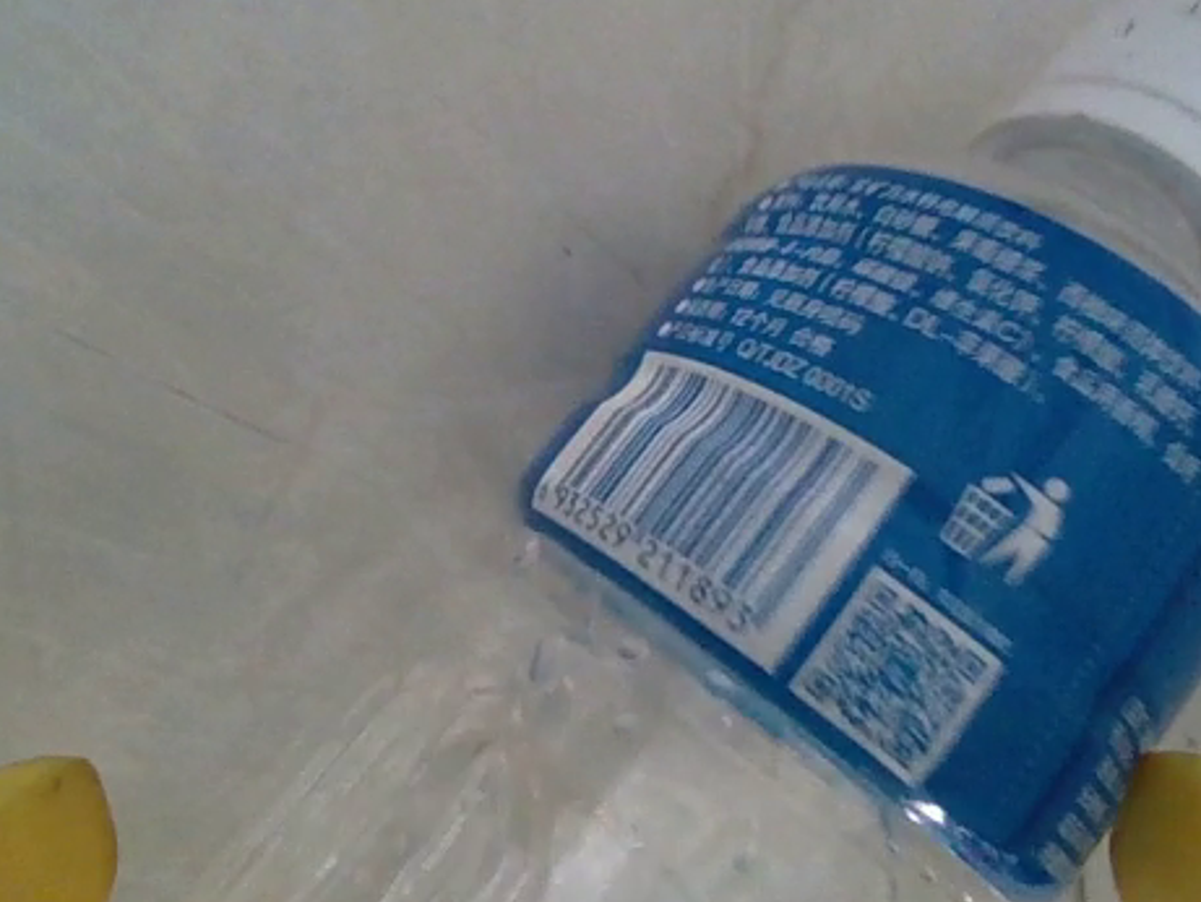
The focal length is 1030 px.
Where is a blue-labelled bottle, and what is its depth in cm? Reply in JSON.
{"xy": [910, 517], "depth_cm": 7.2}
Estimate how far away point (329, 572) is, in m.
0.118
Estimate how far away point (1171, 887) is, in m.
0.085
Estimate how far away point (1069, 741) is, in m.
0.074
